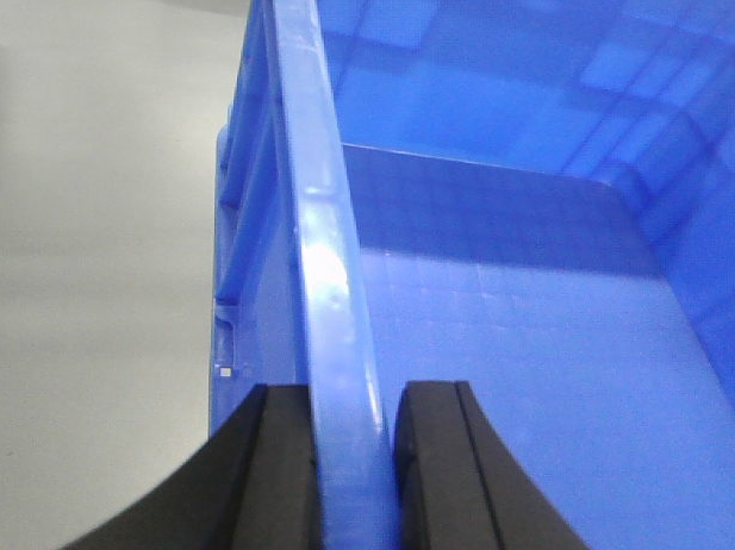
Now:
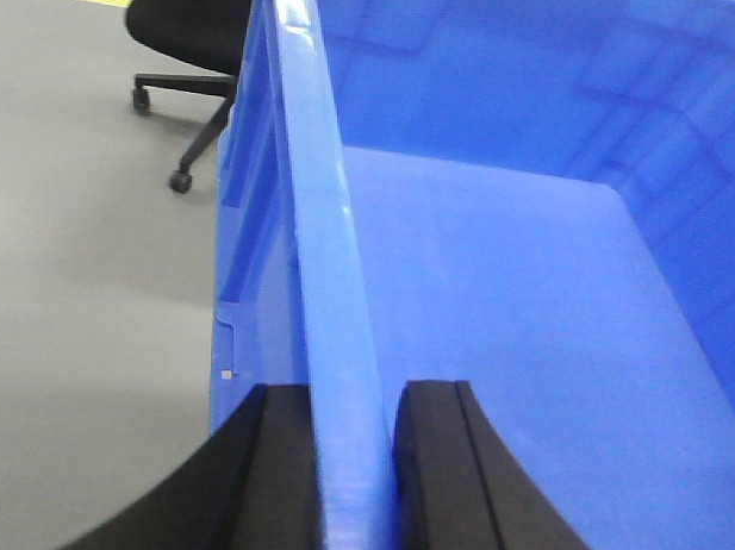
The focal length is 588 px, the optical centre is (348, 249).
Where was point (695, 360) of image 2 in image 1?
[697, 359]
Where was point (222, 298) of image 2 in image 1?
[221, 294]
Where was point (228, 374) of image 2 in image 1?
[227, 372]
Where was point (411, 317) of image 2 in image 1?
[412, 317]
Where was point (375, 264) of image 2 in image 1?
[376, 264]
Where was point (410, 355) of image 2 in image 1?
[411, 355]
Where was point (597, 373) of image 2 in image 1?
[599, 373]
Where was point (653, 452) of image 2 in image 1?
[655, 453]
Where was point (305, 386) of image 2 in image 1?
on the gripper
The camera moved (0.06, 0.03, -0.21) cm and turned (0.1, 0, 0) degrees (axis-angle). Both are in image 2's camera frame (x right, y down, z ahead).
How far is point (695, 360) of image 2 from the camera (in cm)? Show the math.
In image 1: (697, 359)
Lens distortion: small
Without the rotation = (697, 359) rotated by (-0.1, 0, 0) degrees = (697, 360)
Disparity in x = 697 - 695 = 2 px, too small to triangulate
Depth ≈ 37.8 cm
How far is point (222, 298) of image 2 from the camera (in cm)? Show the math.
In image 1: (221, 294)
Lens distortion: small
Without the rotation = (221, 294) rotated by (-0.1, 0, 0) degrees = (221, 295)
Disparity in y = 295 - 298 = -3 px, too small to triangulate
Depth ≈ 32.8 cm
